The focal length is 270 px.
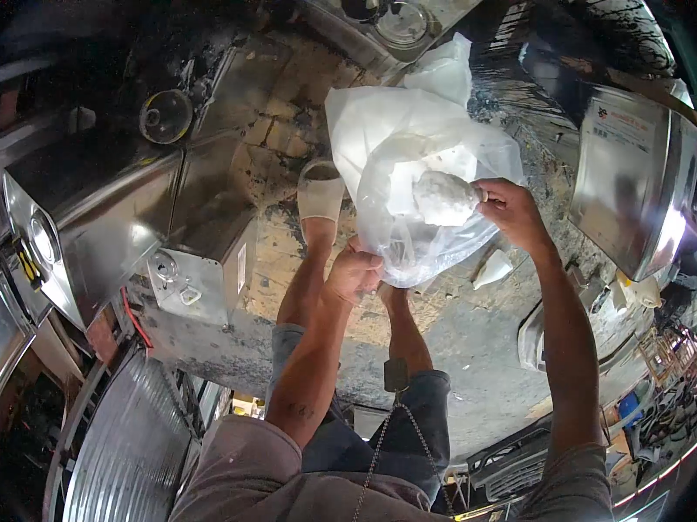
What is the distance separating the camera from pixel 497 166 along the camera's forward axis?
0.439 meters

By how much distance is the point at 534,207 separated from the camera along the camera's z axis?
327mm

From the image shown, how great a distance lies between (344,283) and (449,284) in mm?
642

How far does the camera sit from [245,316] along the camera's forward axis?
3.430 feet

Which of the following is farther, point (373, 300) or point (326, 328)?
point (373, 300)

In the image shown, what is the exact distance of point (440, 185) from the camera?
1.154 ft

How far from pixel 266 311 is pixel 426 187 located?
32.76 inches

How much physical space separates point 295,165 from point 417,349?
61.1 centimetres

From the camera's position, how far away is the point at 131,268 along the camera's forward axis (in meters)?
0.945

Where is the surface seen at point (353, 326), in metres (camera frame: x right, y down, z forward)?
(0.022, 0.270, 1.075)

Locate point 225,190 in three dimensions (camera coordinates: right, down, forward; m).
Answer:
(-0.356, -0.205, 0.703)

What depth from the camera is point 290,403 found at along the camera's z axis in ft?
1.130

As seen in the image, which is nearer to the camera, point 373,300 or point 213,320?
point 213,320

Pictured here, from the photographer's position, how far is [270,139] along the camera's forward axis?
26.02 inches

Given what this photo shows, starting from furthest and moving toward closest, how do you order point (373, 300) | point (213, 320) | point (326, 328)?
point (373, 300), point (213, 320), point (326, 328)

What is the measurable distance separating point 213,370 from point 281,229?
41.59 inches

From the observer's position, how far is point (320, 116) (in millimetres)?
613

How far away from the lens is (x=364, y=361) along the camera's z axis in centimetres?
120.6

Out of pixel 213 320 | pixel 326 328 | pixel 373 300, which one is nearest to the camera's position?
pixel 326 328

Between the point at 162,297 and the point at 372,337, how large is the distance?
0.825 m

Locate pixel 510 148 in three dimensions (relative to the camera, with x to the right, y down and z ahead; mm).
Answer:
(303, -209, 400)

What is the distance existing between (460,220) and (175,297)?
2.255ft
